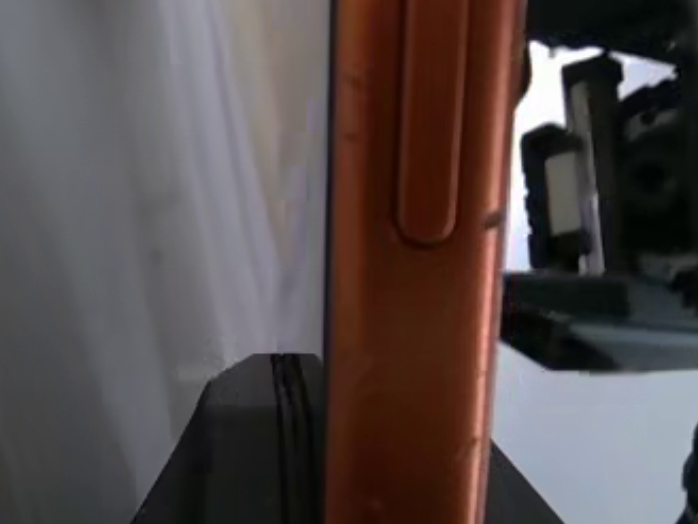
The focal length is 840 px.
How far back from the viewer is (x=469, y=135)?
0.056 metres

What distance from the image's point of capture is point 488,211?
0.184ft

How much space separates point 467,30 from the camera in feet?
0.180

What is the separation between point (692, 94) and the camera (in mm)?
189

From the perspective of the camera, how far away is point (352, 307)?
0.179 feet

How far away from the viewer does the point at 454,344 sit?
5.6 cm

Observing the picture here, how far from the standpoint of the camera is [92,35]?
0.505 ft

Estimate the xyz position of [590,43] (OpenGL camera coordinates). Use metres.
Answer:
(0.052, 0.047, -0.193)

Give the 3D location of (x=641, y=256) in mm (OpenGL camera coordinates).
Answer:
(64, 1, -196)

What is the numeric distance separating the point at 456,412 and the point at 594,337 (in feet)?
0.432

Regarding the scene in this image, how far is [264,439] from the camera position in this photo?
0.071 meters

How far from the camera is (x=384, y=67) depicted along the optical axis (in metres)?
0.054

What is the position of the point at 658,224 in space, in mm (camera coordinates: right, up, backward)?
(67, 8, -195)
